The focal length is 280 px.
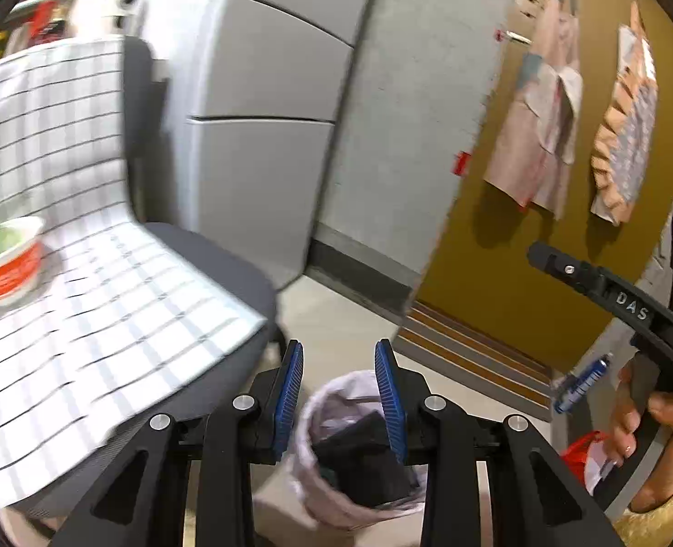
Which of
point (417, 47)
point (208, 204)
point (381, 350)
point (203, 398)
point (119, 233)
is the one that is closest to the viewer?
point (381, 350)

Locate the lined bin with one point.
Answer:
(358, 447)

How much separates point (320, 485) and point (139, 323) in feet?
0.954

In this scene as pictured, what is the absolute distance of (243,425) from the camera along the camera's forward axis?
0.068m

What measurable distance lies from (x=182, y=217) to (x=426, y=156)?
716 millimetres

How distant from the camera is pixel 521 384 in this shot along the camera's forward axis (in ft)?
2.779

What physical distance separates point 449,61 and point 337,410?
0.986m

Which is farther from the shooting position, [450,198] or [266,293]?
[450,198]

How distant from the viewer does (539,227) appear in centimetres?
69.0

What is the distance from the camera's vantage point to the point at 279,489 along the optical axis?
47.3 centimetres

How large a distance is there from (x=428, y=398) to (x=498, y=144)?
0.752m

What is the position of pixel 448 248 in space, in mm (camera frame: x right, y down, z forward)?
(367, -84, 871)

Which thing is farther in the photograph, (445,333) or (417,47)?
(445,333)

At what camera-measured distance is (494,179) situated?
0.617 m

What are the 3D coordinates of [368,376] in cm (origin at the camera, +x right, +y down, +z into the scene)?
(5.6, 17.9, 46.7)

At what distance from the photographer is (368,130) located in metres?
0.852

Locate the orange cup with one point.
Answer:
(8, 265)

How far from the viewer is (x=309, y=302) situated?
1020 millimetres

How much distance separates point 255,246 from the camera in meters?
0.765
